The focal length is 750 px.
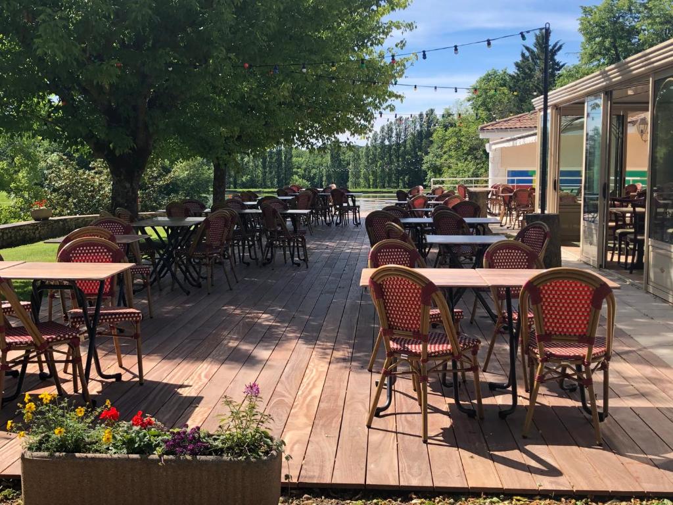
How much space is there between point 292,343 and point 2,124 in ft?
20.8

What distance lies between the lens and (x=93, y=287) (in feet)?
17.9

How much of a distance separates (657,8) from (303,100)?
118ft

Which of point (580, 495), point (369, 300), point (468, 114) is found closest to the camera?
point (580, 495)

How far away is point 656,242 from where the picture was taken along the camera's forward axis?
7.99 m

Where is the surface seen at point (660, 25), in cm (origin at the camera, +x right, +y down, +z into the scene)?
(1848, -1294, 4281)

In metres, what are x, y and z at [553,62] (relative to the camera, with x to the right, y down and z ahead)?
(17.01, -14.90, 58.84)

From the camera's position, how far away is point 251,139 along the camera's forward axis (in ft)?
49.4

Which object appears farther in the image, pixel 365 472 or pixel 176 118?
pixel 176 118

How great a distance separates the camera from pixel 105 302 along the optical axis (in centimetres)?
586

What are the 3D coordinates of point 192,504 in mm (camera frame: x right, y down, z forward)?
(-544, 954, 2844)

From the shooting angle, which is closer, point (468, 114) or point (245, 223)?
point (245, 223)

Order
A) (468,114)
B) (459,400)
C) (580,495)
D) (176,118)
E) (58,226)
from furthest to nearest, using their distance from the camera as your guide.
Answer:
(468,114) → (58,226) → (176,118) → (459,400) → (580,495)

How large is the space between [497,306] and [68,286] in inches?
108

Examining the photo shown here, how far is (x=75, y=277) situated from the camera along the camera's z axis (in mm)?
4348

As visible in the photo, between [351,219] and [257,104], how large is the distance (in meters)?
7.97

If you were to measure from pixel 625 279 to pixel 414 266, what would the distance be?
499 centimetres

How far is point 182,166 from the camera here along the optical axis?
25.1 meters

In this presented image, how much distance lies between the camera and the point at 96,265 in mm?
4945

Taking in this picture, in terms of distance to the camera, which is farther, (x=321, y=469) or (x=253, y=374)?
(x=253, y=374)

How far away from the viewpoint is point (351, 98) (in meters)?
16.0

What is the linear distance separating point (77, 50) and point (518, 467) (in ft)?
23.6

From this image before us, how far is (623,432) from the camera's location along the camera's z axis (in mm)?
3914
